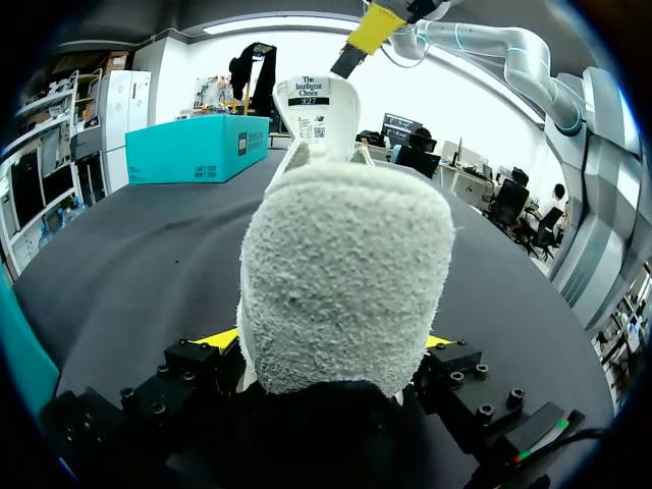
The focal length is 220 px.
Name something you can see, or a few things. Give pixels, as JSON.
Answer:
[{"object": "tongue", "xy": [310, 107]}]

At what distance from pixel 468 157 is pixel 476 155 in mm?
216

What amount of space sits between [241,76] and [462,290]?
2493 mm

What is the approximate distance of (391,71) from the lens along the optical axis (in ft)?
7.281

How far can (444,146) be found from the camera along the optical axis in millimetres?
2759

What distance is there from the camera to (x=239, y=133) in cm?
40.6

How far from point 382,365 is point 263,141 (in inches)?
27.14

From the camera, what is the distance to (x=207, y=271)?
0.172 meters

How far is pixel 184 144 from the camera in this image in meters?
0.327

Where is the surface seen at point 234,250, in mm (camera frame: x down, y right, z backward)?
(0, -90, -204)

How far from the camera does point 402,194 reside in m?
0.045

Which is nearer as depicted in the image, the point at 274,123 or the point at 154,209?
the point at 154,209

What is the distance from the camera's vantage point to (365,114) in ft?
8.489

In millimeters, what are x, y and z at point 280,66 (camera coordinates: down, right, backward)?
(-2588, -615, -2176)

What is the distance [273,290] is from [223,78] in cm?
373.6

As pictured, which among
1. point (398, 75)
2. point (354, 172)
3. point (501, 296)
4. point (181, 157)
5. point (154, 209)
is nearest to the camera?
point (354, 172)

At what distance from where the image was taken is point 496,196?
2633 mm
